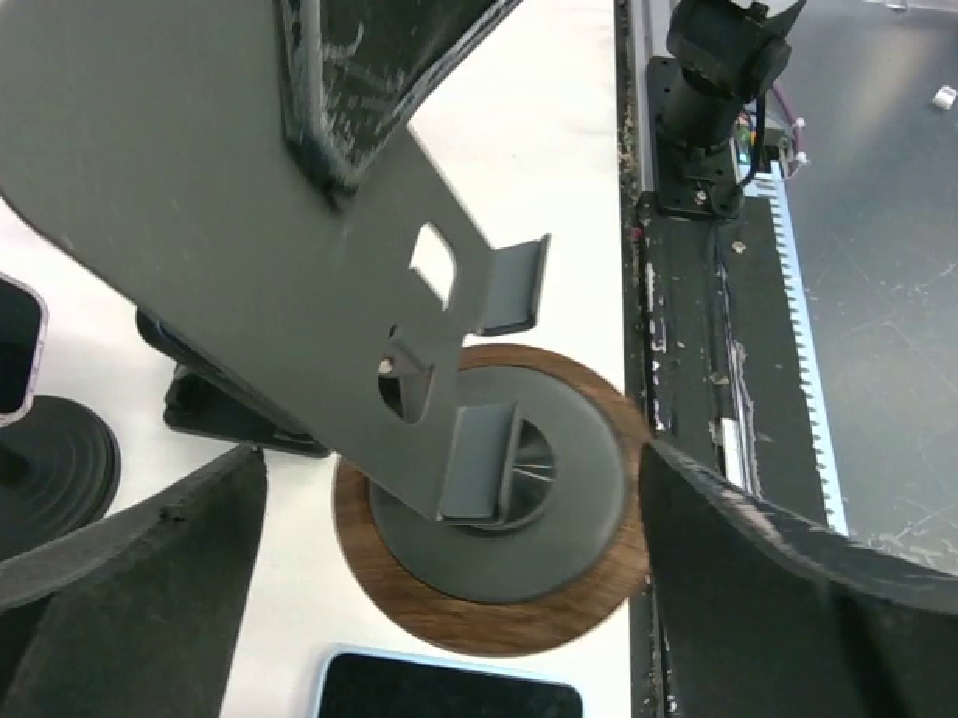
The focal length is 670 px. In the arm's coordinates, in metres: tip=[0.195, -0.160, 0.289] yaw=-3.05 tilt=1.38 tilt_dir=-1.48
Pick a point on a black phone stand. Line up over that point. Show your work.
Black phone stand: at (20, 480)
Going straight down, the gripper lands at: (450, 459)
Gap right in the image ≈ -0.256 m
Gap up in the image ≈ 0.084 m (as if seen from straight overhead; perspective puts the point's pixel below the landing spot)
Image right, in the arm's axes = (cos(yaw), sin(yaw)) = (cos(-3.05), sin(-3.05)) = (-0.996, -0.091)
Image up, in the arm's axes = (-sin(yaw), cos(yaw)) = (0.091, -0.996)
Move = gap right × image right + gap up × image up = -0.256 × (-0.996, -0.091) + 0.084 × (0.091, -0.996) = (0.263, -0.060) m
Goal = tip + move = (0.195, -0.160) + (0.263, -0.060) = (0.458, -0.220) m
Distance to move = √(0.263² + (-0.060)²) = 0.270 m
Lined up before moving (within 0.02 m)? 0.270 ≥ 0.02, so no
